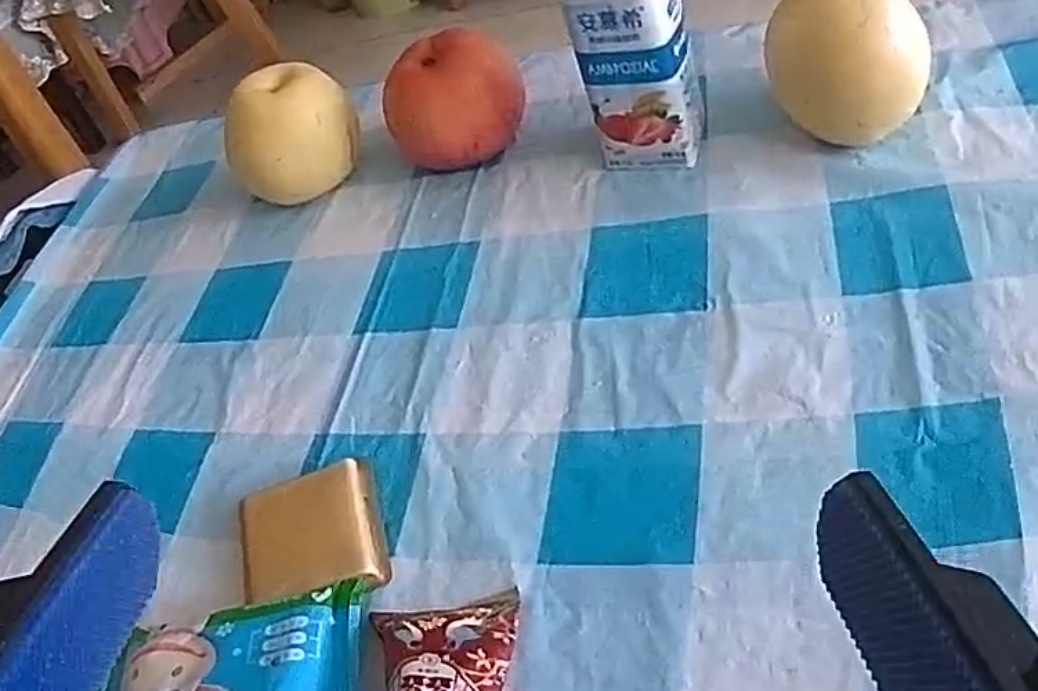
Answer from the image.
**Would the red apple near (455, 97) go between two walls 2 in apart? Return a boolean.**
false

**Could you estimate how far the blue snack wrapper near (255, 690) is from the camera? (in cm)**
Seen from the camera, the blue snack wrapper near (255, 690) lies at a depth of 25 cm.

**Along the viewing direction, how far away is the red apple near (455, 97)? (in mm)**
From where the picture was taken, the red apple near (455, 97) is about 434 mm away.

